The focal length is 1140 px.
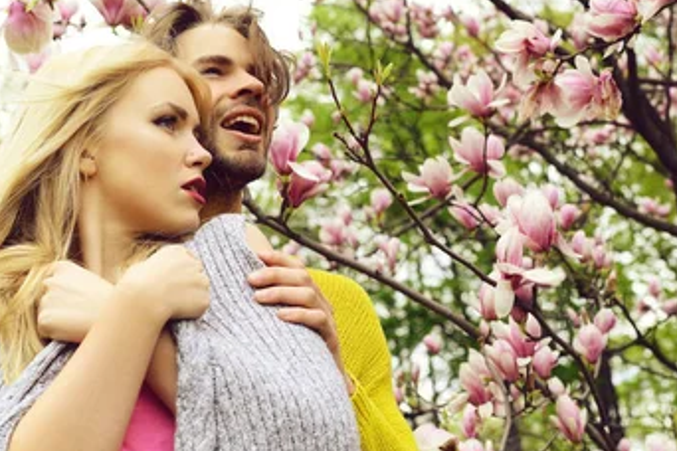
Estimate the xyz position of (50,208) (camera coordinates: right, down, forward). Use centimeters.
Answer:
(-39, -2, 160)

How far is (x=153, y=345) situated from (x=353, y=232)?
2715 mm

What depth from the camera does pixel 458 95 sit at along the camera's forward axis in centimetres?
227

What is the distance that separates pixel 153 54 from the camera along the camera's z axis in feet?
5.65

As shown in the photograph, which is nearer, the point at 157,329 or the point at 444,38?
the point at 157,329

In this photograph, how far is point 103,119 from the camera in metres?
1.62

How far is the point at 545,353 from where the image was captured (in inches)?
94.2

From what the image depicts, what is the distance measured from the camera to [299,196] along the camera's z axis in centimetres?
232

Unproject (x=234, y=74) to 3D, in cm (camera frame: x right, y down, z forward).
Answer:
(-20, -29, 222)

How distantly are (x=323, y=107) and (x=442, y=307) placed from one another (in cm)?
773

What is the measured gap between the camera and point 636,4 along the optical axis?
1700 millimetres

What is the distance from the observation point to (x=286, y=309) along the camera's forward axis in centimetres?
151

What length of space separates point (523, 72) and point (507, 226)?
41cm

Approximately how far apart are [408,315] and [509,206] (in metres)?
8.06

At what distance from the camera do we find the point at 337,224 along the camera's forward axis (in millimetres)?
3771

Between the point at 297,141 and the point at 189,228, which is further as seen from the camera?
the point at 297,141

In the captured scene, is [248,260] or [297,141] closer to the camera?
[248,260]

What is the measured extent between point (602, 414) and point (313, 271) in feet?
2.18

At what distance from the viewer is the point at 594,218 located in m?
7.71

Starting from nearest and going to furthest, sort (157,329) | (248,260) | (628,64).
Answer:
1. (157,329)
2. (248,260)
3. (628,64)

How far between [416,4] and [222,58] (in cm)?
338

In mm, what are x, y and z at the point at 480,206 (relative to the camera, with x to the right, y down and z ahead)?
(363, -48, 2907)

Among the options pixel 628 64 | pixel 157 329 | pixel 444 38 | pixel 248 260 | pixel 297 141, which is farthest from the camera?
pixel 444 38
